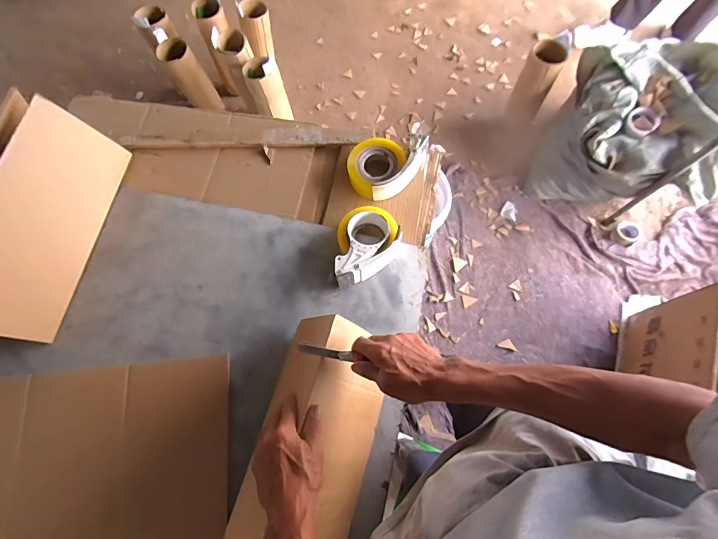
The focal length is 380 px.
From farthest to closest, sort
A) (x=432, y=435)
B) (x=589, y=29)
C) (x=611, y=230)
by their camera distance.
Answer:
(x=589, y=29), (x=611, y=230), (x=432, y=435)

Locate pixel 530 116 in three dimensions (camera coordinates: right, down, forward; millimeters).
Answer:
(736, -658, 1625)

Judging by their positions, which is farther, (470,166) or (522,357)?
(470,166)

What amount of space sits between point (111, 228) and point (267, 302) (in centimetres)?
38.3

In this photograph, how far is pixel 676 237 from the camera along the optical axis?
1.554m

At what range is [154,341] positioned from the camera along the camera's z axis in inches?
28.99

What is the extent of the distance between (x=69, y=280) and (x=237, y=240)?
35.1 cm

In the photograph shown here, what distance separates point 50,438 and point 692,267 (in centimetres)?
208.1

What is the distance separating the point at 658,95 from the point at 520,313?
0.896 m

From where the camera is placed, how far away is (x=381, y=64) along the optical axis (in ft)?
6.451

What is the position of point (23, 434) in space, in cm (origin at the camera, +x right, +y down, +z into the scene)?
(-62.1, 30.6, 69.0)

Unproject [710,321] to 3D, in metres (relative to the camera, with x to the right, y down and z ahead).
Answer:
(0.945, 0.139, 1.024)

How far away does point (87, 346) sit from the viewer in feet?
2.407

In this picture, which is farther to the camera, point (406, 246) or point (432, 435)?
point (432, 435)

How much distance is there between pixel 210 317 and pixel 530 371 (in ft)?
1.905

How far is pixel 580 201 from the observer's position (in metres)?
1.601

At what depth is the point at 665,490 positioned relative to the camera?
1.149 ft

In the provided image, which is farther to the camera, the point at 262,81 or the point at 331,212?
the point at 262,81

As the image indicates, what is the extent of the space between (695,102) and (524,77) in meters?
0.568

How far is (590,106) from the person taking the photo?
55.55 inches

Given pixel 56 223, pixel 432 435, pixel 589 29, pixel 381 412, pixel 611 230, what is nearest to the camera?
pixel 381 412

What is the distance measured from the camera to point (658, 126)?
1.297m

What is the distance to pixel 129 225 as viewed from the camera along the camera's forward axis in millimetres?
789
